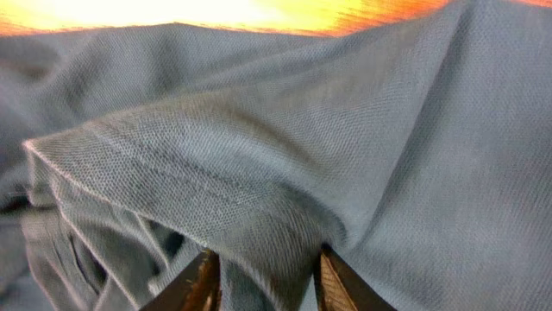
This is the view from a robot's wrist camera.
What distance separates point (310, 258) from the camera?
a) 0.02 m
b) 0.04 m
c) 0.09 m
c) 0.09 m
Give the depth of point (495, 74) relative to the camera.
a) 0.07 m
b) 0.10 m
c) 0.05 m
b) 0.10 m
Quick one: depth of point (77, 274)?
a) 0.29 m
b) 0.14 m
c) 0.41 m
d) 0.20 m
b) 0.14 m
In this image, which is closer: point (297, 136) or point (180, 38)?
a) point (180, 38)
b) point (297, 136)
b) point (297, 136)
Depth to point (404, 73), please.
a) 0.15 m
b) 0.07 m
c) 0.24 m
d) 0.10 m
d) 0.10 m
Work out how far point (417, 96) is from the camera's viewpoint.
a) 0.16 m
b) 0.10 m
b) 0.10 m
